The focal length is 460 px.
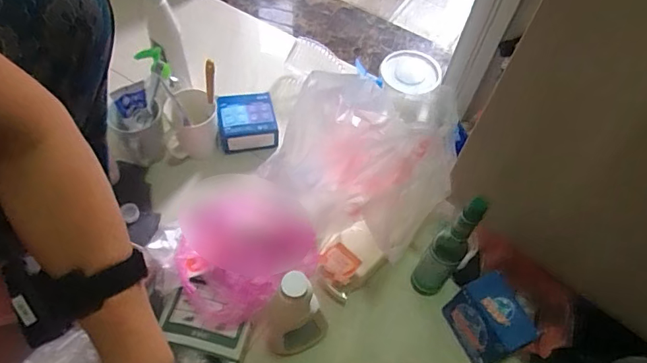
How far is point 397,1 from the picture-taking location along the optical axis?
1.153 metres

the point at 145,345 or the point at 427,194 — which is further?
the point at 427,194

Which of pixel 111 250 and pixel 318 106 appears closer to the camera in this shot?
pixel 111 250

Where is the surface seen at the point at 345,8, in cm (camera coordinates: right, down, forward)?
(5.3, -40.8, 109.8)

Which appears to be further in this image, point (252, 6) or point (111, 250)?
point (252, 6)

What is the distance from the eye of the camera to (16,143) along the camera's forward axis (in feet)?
1.028

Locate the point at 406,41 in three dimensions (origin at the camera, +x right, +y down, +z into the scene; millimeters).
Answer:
(189, -319, 1058)

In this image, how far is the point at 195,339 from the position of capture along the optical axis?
608 millimetres

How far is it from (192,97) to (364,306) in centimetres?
45.1

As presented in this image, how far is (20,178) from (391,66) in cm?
71.4

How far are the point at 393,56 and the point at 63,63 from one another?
2.191ft

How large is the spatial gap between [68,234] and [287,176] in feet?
0.982

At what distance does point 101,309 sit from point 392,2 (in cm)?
102.3

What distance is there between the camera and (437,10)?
3.796 feet

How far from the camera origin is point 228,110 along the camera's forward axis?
82.7 cm

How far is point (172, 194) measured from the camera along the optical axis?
848mm

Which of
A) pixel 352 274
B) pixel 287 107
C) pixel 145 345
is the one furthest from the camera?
pixel 287 107

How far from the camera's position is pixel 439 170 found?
60.6 centimetres

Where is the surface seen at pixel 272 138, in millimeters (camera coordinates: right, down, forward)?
(-90, -76, 820)

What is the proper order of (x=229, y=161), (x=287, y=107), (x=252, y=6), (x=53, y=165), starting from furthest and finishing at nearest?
(x=252, y=6) > (x=287, y=107) > (x=229, y=161) > (x=53, y=165)

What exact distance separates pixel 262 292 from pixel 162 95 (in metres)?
0.382

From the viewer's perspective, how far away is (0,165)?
0.316 m

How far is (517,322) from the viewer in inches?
23.71
